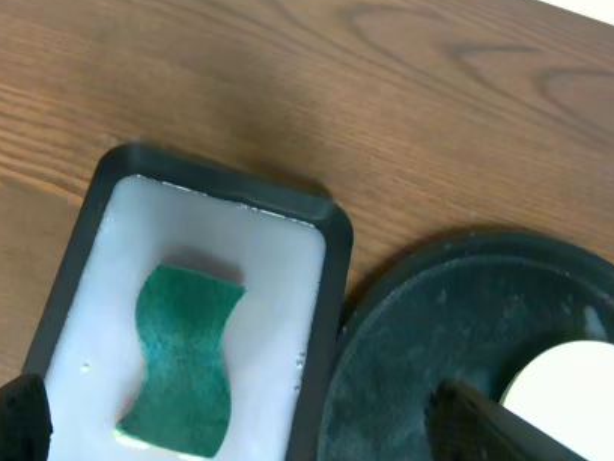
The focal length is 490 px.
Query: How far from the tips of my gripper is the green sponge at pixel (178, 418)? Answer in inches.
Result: 9 in.
